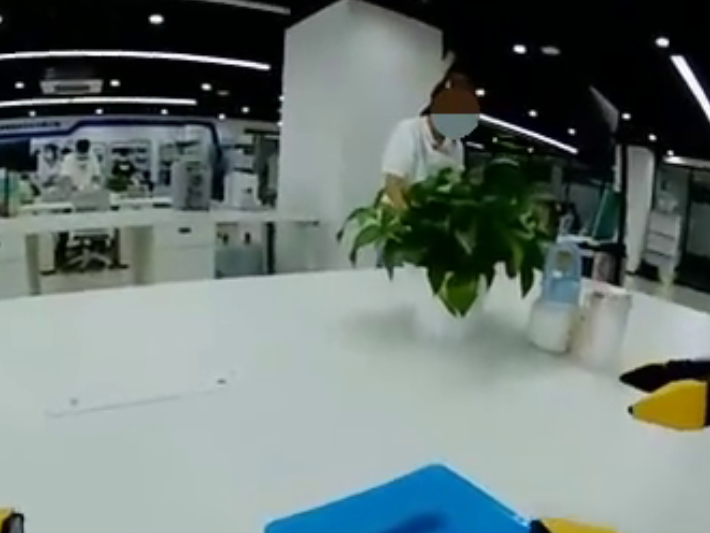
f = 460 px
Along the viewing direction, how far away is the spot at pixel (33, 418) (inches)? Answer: Close to 15.9 in.
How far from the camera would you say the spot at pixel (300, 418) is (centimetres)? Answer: It's about 50.4 cm away.
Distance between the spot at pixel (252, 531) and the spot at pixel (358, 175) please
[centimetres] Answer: My estimate is 294.2 cm.
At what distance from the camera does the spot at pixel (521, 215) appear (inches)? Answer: It's roughly 29.6 in from the lens.
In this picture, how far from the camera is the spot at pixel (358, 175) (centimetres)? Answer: 312.6 cm.
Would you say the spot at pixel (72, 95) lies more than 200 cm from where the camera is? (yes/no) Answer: Yes
